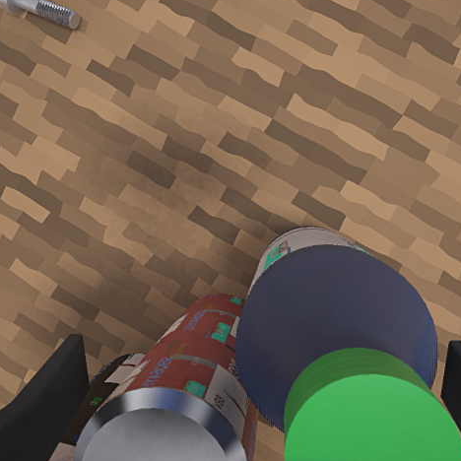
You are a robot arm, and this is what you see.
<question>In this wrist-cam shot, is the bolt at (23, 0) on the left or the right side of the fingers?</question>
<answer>Left</answer>
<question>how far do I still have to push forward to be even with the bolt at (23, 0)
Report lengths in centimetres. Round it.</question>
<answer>15 cm</answer>
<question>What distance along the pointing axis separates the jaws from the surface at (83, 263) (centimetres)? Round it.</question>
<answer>12 cm</answer>
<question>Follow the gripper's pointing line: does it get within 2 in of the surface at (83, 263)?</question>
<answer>No</answer>
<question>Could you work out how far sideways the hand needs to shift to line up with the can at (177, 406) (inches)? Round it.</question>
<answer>Left 1 in</answer>
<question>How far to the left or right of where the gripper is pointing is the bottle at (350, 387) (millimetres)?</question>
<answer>Right 15 mm</answer>
